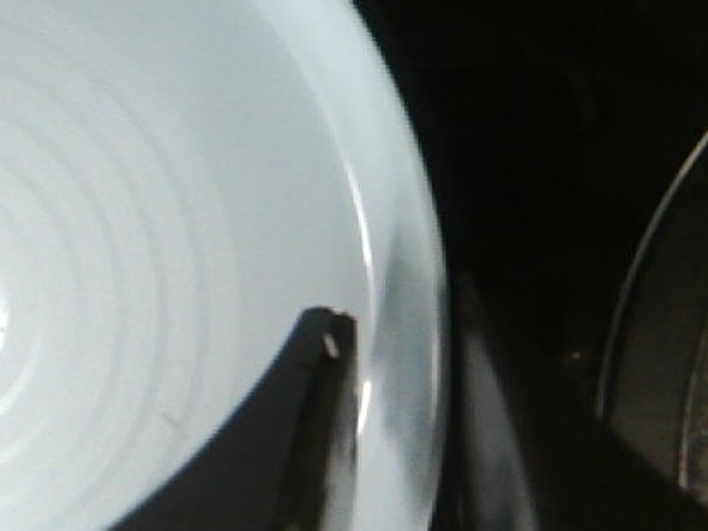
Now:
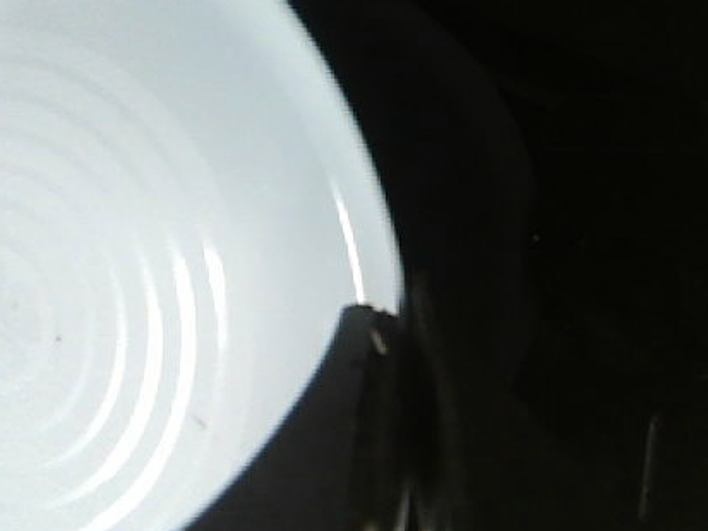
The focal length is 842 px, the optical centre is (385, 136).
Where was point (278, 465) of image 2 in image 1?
on the gripper
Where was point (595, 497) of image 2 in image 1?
on the gripper
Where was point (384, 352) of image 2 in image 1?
on the gripper
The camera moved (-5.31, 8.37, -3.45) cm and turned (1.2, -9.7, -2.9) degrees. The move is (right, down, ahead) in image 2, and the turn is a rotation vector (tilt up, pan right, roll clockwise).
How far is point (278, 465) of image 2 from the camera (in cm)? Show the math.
In image 1: it moves with the camera, so can't triangulate
Depth ≈ 7.6 cm
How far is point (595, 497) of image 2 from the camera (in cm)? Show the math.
In image 1: it moves with the camera, so can't triangulate
Depth ≈ 7.0 cm
